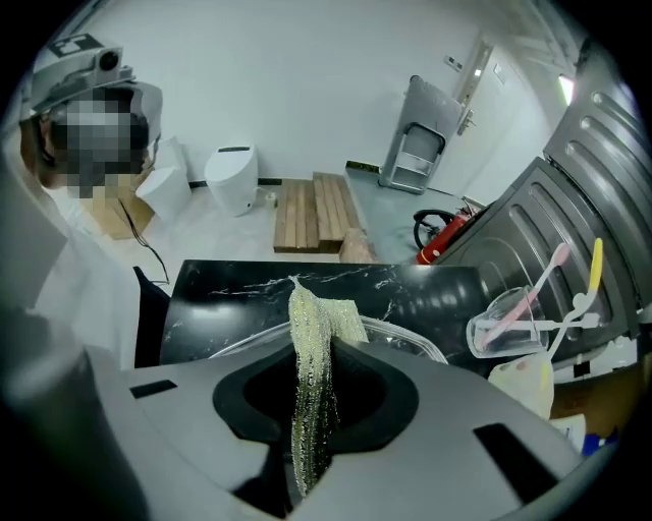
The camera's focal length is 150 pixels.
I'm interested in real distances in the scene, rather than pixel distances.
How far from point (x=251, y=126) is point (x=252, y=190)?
The straight-line distance between point (x=252, y=190) and point (x=251, y=126) is 63.7 cm.
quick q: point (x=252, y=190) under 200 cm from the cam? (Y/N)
Y
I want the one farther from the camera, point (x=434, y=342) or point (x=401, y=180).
From the camera's viewpoint, the farther of point (x=434, y=342) and point (x=401, y=180) is point (x=401, y=180).
